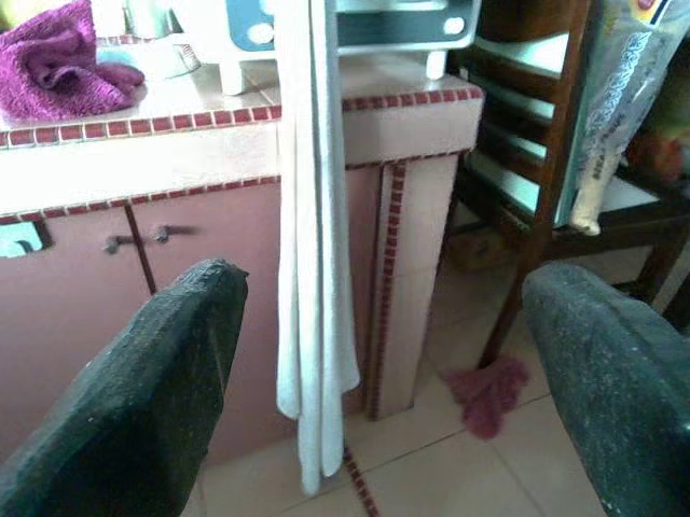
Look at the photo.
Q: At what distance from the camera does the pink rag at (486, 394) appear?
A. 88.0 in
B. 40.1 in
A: B. 40.1 in
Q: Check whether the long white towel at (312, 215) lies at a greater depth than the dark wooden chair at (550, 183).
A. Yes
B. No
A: B. No
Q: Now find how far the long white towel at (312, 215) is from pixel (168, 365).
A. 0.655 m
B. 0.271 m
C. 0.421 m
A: C. 0.421 m
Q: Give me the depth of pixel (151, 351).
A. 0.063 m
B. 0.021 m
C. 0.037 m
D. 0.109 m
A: A. 0.063 m
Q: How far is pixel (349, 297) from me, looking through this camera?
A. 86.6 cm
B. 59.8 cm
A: B. 59.8 cm
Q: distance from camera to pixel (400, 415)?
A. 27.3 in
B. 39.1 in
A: B. 39.1 in
